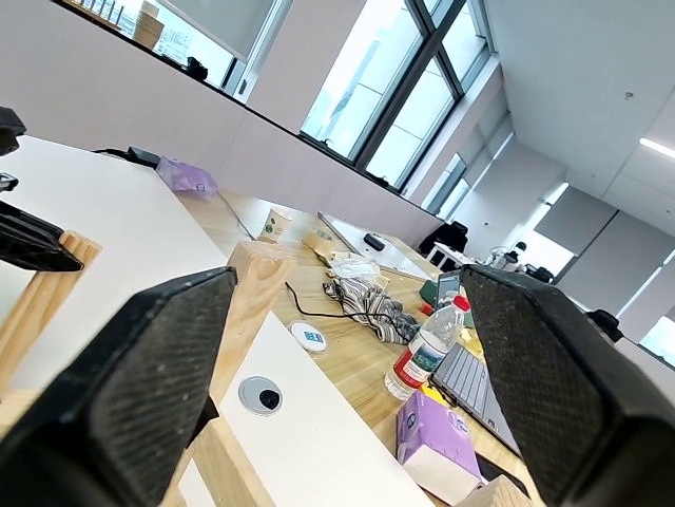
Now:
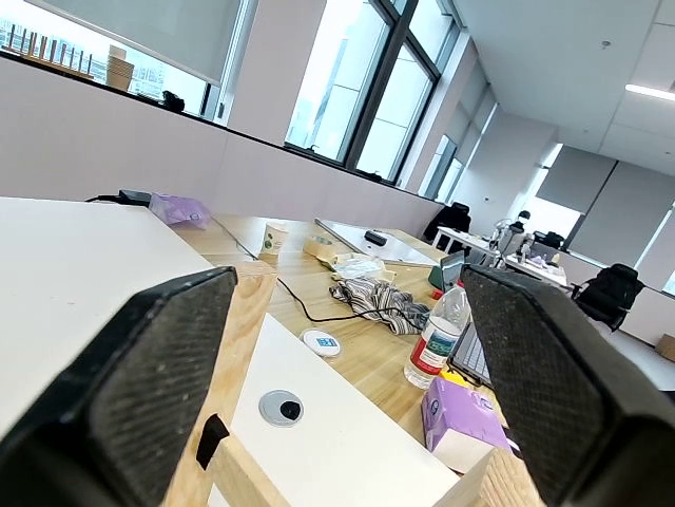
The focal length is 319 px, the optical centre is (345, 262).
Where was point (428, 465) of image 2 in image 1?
[398, 478]
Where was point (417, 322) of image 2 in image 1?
[403, 332]
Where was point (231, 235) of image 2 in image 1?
[234, 212]
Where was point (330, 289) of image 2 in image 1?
[324, 285]
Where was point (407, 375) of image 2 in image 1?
[387, 383]
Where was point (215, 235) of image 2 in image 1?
[218, 209]
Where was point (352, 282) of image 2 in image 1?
[347, 281]
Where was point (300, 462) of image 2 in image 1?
[272, 453]
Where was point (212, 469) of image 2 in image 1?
[195, 448]
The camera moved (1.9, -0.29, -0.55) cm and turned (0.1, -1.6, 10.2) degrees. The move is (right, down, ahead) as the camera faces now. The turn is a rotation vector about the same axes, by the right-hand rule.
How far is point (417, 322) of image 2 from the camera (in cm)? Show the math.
Same point in image 1: (403, 332)
Lens distortion: small
Corrected for the turn = (403, 332) rotated by (-0.1, 1.6, -10.2) degrees = (424, 321)
Parallax in x = 424 - 417 = 7 px, too small to triangulate
Depth ~ 85.4 cm
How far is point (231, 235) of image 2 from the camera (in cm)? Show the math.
Same point in image 1: (234, 212)
Lens distortion: small
Corrected for the turn = (234, 212) rotated by (-0.1, 1.6, -10.2) degrees = (237, 233)
Parallax in x = 237 - 231 = 6 px, too small to triangulate
Depth ~ 100.8 cm
